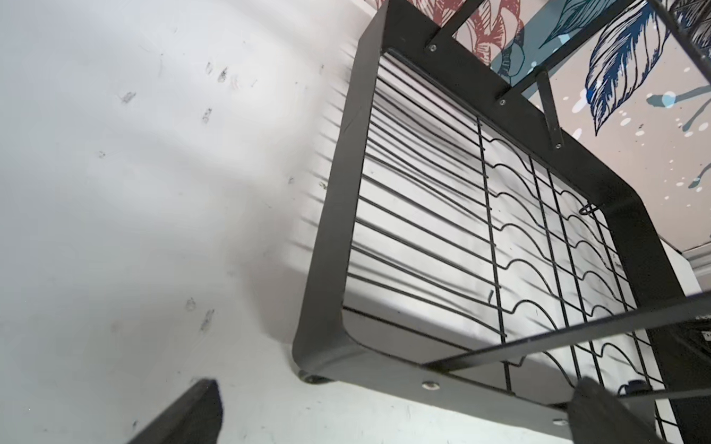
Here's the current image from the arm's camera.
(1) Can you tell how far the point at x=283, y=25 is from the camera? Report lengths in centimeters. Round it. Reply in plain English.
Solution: About 30 centimeters.
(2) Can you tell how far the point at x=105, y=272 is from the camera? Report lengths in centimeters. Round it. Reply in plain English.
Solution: About 17 centimeters.
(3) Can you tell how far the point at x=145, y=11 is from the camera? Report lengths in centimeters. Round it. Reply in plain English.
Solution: About 24 centimeters.
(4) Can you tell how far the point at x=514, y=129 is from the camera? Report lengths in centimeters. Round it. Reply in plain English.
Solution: About 39 centimeters.
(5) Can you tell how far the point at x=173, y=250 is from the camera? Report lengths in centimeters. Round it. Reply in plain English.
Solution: About 19 centimeters.
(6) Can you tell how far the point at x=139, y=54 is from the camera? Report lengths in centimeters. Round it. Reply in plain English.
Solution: About 22 centimeters.
